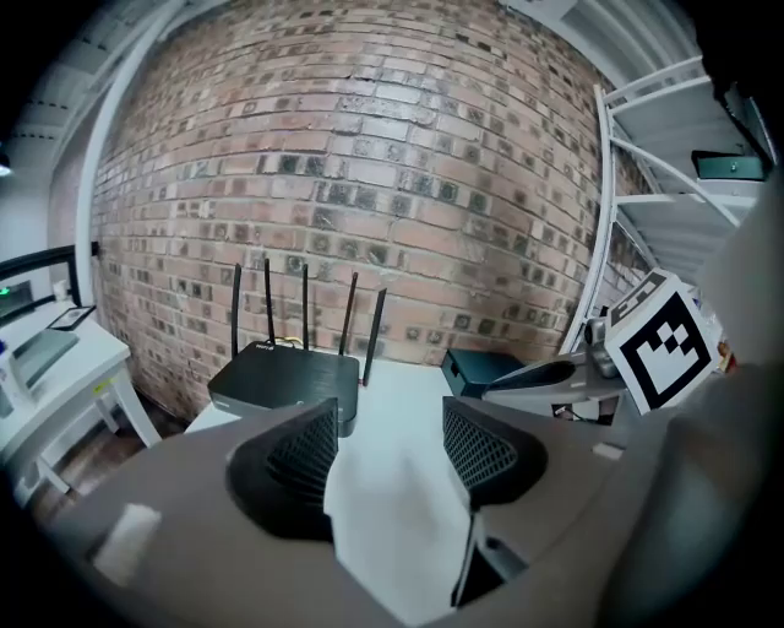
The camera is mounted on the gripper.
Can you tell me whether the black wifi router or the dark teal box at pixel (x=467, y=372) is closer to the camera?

The black wifi router.

